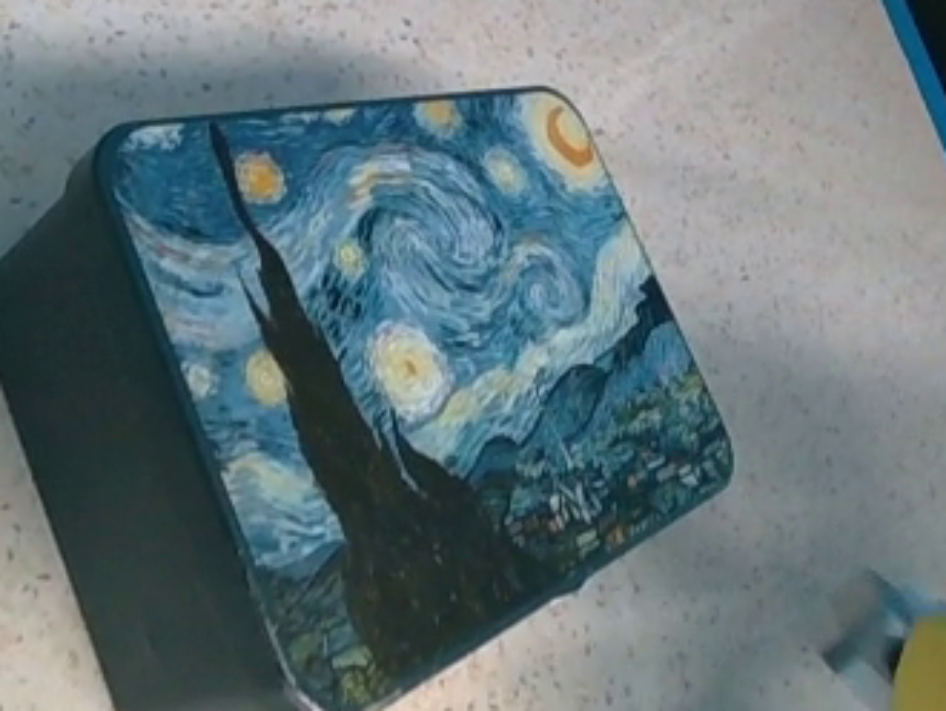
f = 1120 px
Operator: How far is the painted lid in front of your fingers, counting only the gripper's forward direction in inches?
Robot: 6.0
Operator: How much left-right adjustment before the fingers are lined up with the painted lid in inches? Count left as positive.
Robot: -0.6
